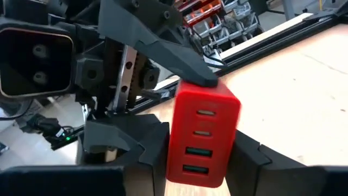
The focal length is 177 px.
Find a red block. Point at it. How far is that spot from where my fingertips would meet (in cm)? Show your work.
Where the fingertips would meet: pixel (191, 130), depth ≈ 10.9 cm
Red block: pixel (204, 136), depth ≈ 7.6 cm
Ahead = object depth - fingertip depth = 7.6 - 10.9 = -3.3 cm
Right of the fingertips ≈ 0.2 cm
Down from the fingertips ≈ -0.3 cm
Straight-line distance = sqrt(ahead^2 + right^2 + down^2) = sqrt((-3.3)^2 + 0.2^2 + (-0.3)^2) = 3.3 cm
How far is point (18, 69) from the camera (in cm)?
11.0
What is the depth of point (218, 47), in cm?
203.7
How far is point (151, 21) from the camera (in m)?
0.122
